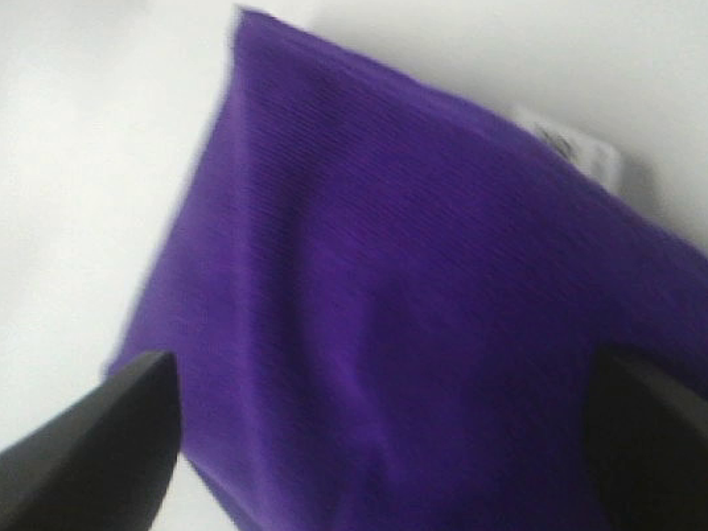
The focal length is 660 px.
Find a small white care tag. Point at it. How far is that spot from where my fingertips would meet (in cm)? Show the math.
Where the fingertips would meet: at (379, 397), depth ≈ 12.0 cm
Small white care tag: at (596, 159), depth ≈ 19.1 cm
Ahead = object depth − fingertip depth = 19.1 − 12.0 = 7.1 cm
Right of the fingertips ≈ 6.3 cm
Down from the fingertips ≈ -5.0 cm
Total distance = √(ahead² + right² + down²) = √(7.1² + 6.3² + (-5.0)²) = 10.7 cm
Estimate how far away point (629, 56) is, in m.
0.197
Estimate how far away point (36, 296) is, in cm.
27.3
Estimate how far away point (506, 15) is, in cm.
21.4
